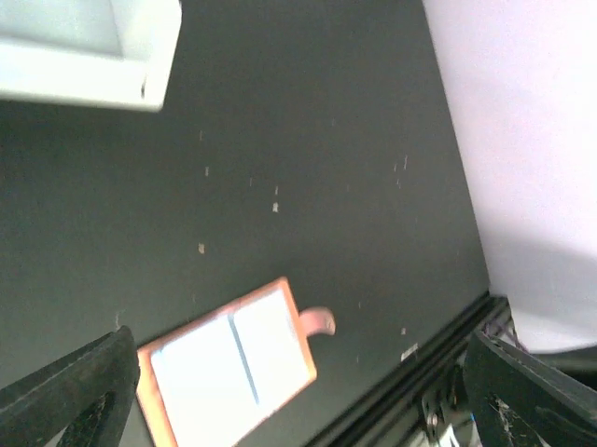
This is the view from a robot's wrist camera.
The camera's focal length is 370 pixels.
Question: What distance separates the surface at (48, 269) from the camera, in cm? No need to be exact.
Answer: 23

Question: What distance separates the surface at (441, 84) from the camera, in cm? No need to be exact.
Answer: 71

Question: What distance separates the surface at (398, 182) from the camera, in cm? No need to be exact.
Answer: 54

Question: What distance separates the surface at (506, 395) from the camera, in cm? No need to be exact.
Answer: 8

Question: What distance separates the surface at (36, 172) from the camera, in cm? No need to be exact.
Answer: 23

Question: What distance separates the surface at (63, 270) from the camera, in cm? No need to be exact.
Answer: 23

